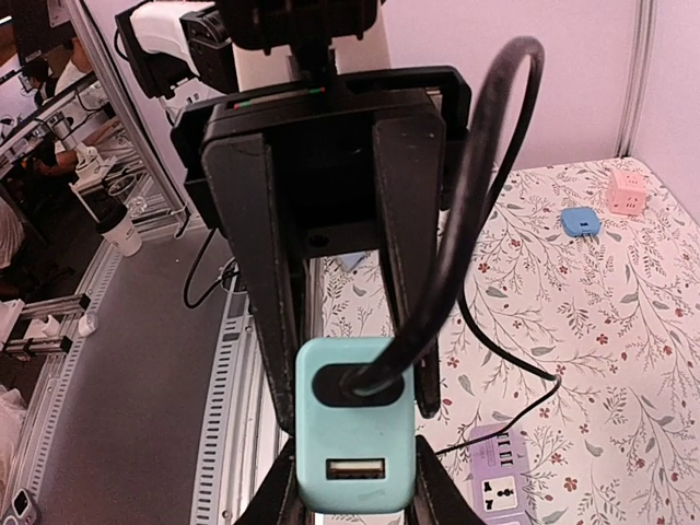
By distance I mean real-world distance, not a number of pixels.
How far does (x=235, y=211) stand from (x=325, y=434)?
0.06m

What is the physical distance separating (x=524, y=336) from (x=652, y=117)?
0.57 meters

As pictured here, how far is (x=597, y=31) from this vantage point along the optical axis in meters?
0.51

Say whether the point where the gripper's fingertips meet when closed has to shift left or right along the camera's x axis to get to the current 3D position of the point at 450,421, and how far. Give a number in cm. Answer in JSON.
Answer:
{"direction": "right", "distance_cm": 11.3}

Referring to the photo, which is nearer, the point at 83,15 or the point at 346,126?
the point at 346,126

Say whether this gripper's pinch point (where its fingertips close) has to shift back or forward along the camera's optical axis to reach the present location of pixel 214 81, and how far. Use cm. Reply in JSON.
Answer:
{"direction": "forward", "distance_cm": 11.4}

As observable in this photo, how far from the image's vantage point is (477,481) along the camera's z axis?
0.32 meters

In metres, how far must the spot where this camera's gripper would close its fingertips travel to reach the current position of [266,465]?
0.38

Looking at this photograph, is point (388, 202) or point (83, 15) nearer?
point (388, 202)

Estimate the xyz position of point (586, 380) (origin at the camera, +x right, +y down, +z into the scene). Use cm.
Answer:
(29.1, 14.8, 38.3)

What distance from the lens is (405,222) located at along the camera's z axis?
0.287ft

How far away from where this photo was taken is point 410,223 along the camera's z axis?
8.8 cm

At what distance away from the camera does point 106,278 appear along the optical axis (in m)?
0.72

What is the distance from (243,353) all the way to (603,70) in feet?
2.77

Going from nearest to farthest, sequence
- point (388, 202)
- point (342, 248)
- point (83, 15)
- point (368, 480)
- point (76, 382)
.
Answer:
1. point (368, 480)
2. point (388, 202)
3. point (342, 248)
4. point (83, 15)
5. point (76, 382)

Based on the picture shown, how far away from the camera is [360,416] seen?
0.07m

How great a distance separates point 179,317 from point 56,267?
2.58 m

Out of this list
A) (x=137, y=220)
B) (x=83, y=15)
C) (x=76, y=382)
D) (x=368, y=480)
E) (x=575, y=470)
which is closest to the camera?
(x=368, y=480)

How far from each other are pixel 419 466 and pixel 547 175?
2.355ft

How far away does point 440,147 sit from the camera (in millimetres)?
93

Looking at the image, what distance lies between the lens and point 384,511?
0.225 feet

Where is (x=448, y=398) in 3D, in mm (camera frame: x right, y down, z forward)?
(117, 166, 417)

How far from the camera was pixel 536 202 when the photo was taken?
609mm

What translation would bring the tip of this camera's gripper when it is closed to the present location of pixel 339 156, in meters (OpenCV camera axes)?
(-0.005, -0.084, 0.017)

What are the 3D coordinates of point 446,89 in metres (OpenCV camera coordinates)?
(0.032, -0.057, 0.114)

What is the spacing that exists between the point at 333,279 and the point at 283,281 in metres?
0.50

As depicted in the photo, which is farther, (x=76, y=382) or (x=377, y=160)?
(x=76, y=382)
